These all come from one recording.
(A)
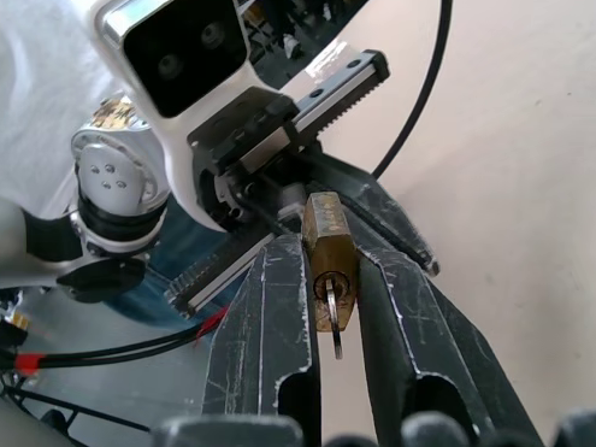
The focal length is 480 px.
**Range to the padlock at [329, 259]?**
around 3.7 inches

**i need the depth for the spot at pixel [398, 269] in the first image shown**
around 3.1 inches

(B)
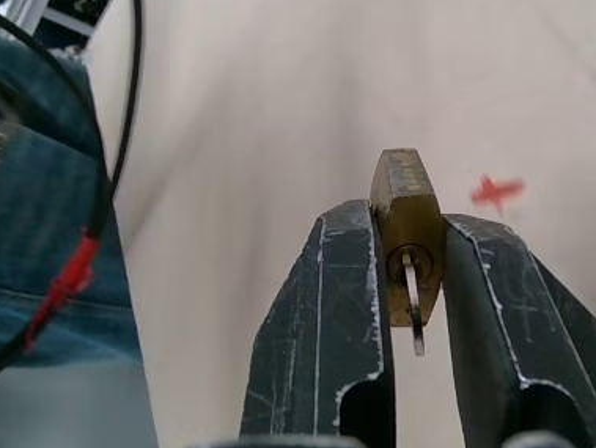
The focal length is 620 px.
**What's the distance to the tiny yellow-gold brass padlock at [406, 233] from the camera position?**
around 3.8 inches

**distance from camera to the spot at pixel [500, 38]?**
around 6.7 inches

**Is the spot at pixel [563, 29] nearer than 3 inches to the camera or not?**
no

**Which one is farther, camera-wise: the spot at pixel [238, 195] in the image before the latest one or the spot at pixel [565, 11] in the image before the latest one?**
the spot at pixel [565, 11] in the image before the latest one

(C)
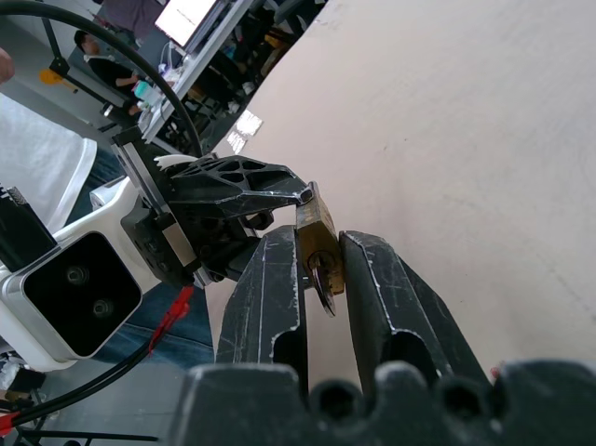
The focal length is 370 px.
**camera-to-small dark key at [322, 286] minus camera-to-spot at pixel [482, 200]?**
around -3.5 inches

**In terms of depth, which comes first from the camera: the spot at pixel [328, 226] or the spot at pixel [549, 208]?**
the spot at pixel [328, 226]

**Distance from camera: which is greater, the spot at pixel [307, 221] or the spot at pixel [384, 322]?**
the spot at pixel [307, 221]

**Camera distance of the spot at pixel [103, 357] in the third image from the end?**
around 12.2 inches

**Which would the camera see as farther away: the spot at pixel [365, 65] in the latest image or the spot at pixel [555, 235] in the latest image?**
the spot at pixel [365, 65] in the latest image

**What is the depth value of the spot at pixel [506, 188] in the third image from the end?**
around 10.1 inches

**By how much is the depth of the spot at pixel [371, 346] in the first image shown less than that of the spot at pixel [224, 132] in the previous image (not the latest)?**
8.8 inches

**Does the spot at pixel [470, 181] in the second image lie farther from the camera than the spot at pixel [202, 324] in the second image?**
no

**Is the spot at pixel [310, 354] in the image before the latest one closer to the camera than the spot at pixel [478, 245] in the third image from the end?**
yes

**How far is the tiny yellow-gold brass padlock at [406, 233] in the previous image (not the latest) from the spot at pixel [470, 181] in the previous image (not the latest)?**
around 3.0 inches

